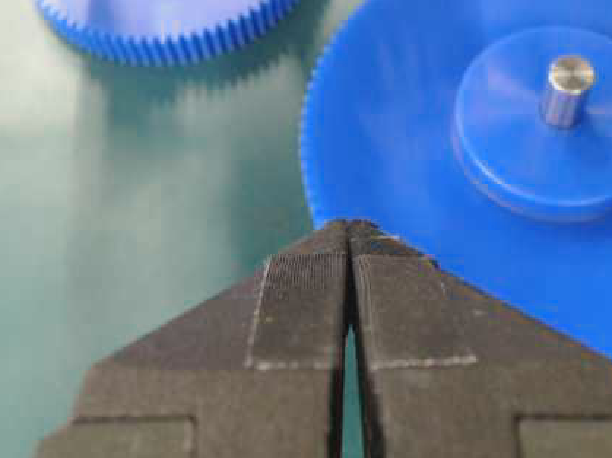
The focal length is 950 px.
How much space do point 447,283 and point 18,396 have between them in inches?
8.70

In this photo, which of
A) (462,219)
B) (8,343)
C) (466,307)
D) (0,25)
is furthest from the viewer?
(0,25)

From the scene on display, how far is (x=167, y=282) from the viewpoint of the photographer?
317 mm

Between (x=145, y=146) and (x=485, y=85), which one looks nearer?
(x=485, y=85)

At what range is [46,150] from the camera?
342mm

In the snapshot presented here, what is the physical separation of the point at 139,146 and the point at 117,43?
39mm

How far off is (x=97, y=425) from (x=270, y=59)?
0.907 feet

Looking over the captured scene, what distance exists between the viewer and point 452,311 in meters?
0.109

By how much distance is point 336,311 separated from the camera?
0.118 m

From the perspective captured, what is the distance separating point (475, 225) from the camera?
258mm

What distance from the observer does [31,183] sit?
33.7cm

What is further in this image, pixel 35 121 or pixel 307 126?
pixel 35 121

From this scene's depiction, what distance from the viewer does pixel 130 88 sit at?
0.350m

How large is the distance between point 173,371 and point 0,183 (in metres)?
0.261

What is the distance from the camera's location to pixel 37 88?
35.3cm

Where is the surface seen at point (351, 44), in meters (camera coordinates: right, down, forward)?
(0.014, -0.056, 0.286)

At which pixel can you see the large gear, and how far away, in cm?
(567, 134), 25.7 cm

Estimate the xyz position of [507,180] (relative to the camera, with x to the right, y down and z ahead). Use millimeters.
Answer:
(54, -13, 253)
